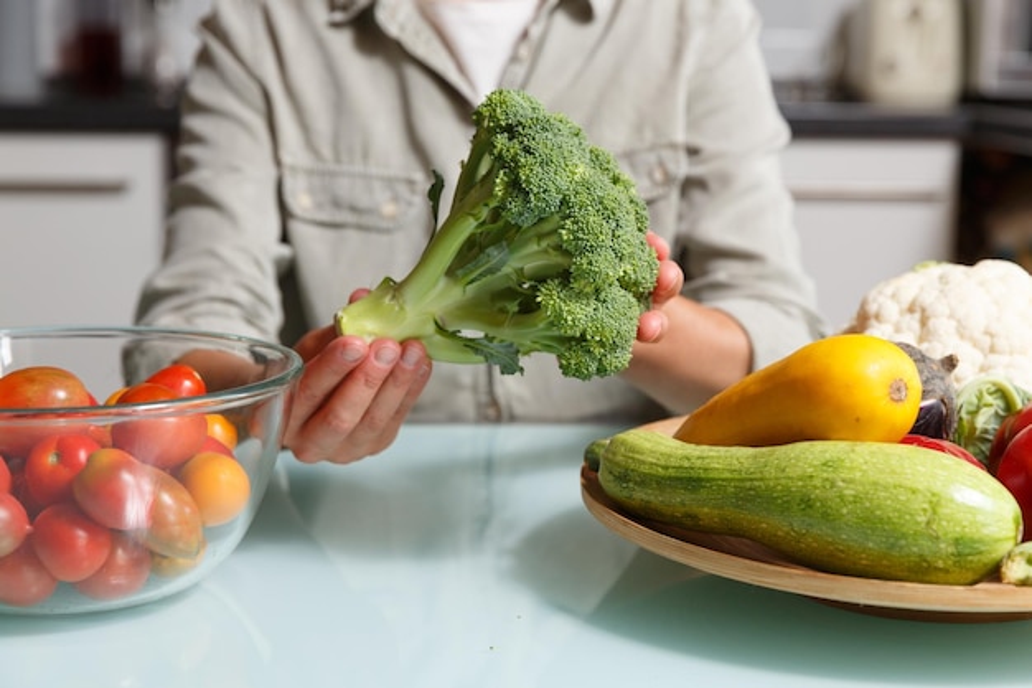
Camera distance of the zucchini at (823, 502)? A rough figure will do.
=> 105 centimeters
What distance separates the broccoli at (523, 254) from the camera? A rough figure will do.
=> 121 centimeters
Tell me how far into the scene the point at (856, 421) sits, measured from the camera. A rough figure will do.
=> 112 centimeters
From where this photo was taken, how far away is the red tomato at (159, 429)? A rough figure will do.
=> 106 centimeters
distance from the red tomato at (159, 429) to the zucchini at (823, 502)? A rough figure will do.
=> 35 centimeters
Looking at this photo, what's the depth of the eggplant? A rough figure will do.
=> 121 centimeters
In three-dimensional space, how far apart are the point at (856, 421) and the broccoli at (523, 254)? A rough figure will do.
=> 23 centimeters
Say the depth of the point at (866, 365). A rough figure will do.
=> 112 centimeters
